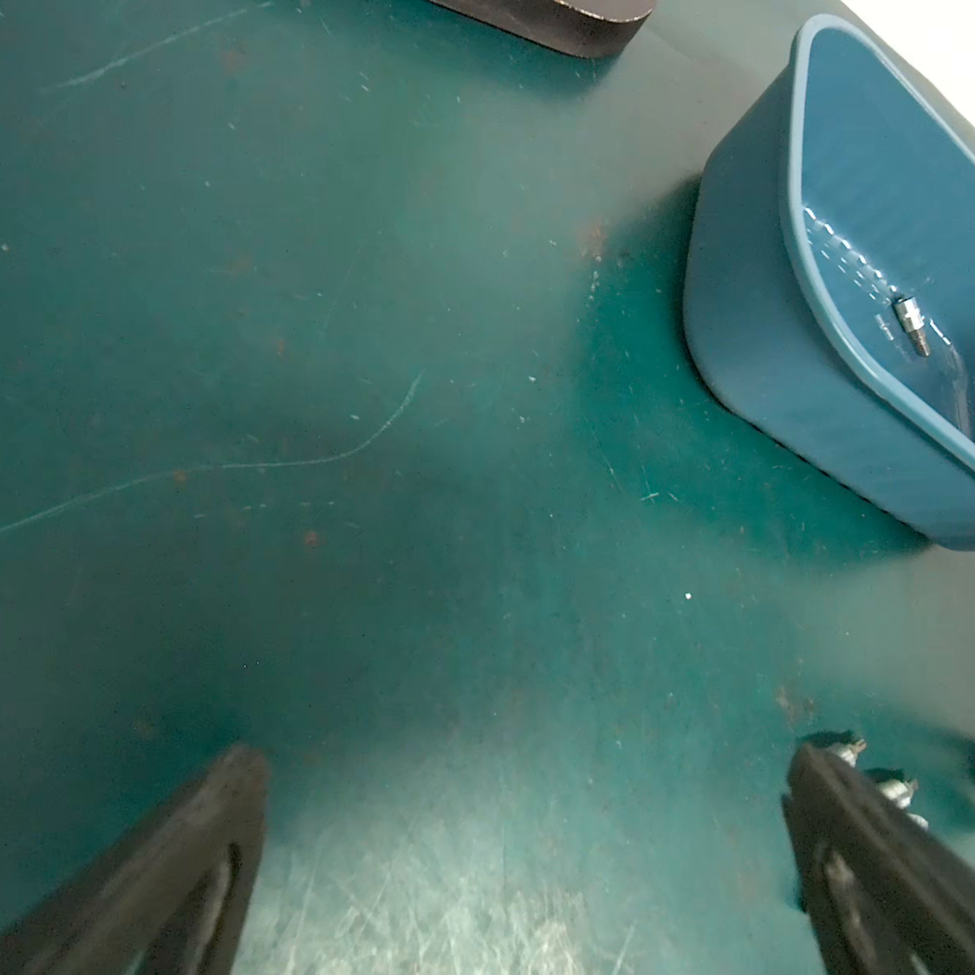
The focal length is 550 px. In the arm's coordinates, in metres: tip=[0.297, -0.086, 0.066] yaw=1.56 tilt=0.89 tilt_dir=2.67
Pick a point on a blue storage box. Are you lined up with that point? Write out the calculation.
Blue storage box: pixel (854, 211)
Where the gripper would land if lowered straight down: (427, 742)
Error right in the picture ~ 0.208 m
Error up in the picture ~ 0.225 m
Picture right, in the arm's axes = (cos(yaw), sin(yaw)) = (cos(1.56), sin(1.56)) = (0.011, 1.000)
Picture up, in the arm's axes = (-sin(yaw), cos(yaw)) = (-1.000, 0.011)
Move = error right * picture right + error up * picture up = 0.208 * (0.011, 1.000) + 0.225 * (-1.000, 0.011) = (-0.223, 0.210) m
New position = tip + move = (0.297, -0.086) + (-0.223, 0.210) = (0.074, 0.124) m
Distance to move = sqrt((-0.223)**2 + 0.210**2) = 0.306 m
Lined up (within 0.02 m)? 0.306 >= 0.02, so no
